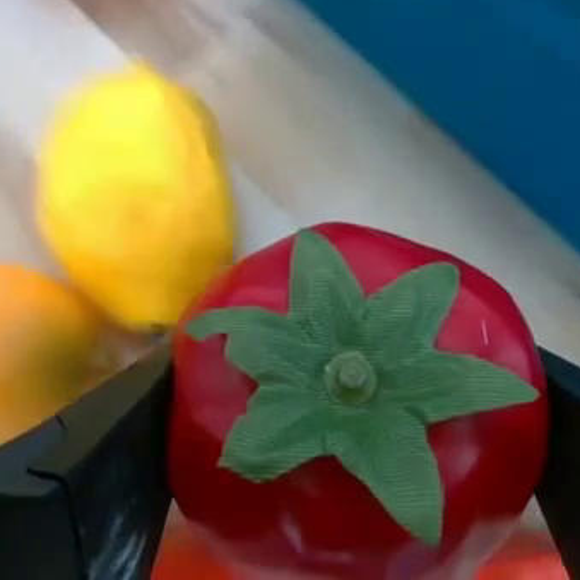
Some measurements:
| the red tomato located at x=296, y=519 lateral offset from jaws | Left by 10 mm |
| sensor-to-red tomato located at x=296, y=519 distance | 76 mm |
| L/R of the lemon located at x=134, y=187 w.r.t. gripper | Left |
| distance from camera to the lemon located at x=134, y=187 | 128 mm |
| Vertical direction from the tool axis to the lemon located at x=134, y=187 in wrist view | Up |
